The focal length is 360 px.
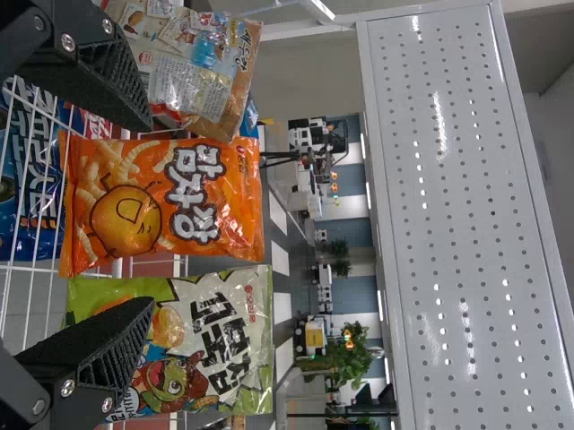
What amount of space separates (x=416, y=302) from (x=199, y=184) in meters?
0.280

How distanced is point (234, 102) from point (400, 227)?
0.253m

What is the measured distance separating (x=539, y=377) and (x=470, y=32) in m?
0.423

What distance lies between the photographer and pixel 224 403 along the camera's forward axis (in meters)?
0.389

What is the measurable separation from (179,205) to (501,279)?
1.204ft

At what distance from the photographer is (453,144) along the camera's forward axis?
1.415ft

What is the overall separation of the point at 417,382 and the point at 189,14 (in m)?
0.497

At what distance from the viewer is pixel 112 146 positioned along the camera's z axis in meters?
0.396

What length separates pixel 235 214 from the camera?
419 millimetres

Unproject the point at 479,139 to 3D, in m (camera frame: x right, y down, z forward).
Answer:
(0.231, -0.091, 0.431)

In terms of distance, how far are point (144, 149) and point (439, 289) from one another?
0.371 metres

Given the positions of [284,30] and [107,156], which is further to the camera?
[284,30]

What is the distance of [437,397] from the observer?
372 mm

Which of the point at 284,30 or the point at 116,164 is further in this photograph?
the point at 284,30

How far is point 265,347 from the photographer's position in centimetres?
41.1

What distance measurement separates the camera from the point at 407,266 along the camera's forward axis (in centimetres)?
40.7

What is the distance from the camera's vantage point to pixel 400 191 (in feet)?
1.407

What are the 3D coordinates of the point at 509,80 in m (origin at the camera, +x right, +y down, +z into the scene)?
(0.274, -0.167, 0.439)

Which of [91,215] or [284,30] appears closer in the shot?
[91,215]

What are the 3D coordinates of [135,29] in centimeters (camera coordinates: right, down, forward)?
(-17.9, -21.3, 40.4)

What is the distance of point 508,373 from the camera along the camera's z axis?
1.199ft
